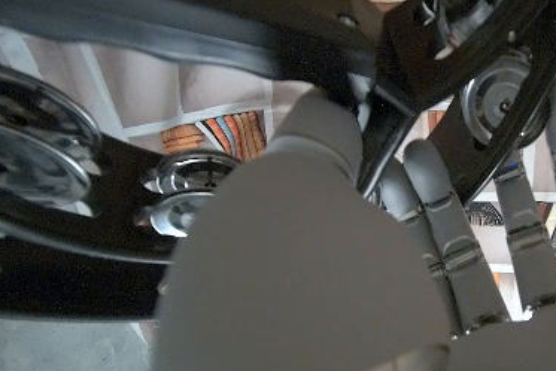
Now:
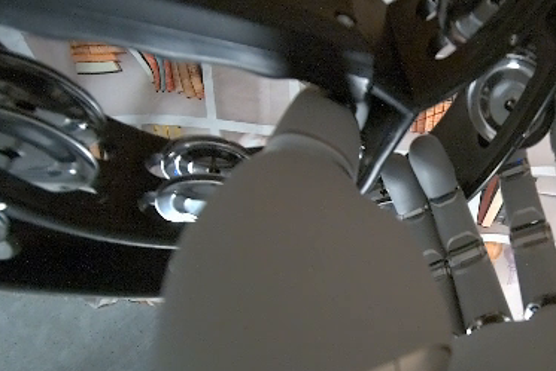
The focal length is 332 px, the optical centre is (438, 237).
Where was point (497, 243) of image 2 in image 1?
hidden
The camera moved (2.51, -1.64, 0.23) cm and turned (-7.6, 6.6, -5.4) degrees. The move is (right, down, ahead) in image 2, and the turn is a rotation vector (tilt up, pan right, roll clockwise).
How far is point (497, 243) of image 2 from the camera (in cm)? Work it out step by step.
In image 1: hidden, so can't triangulate
Depth by eye ≈ 68.9 cm
